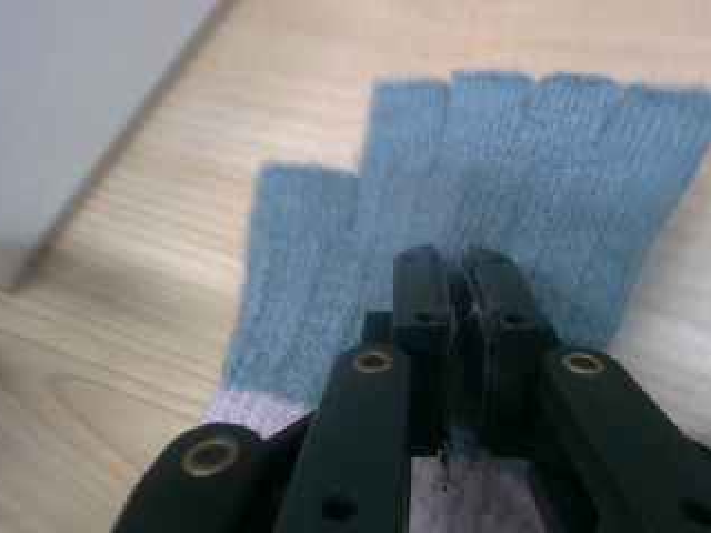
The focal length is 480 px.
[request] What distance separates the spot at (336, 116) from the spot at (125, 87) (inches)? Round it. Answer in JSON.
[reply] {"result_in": 3}
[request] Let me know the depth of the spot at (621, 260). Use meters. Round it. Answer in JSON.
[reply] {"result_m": 0.09}
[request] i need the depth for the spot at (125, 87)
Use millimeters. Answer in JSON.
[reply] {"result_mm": 184}
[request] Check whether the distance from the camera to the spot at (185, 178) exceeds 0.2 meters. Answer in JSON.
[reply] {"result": false}
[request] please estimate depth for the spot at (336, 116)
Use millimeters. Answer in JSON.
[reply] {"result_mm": 167}
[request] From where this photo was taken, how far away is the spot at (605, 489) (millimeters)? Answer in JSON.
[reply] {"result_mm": 46}
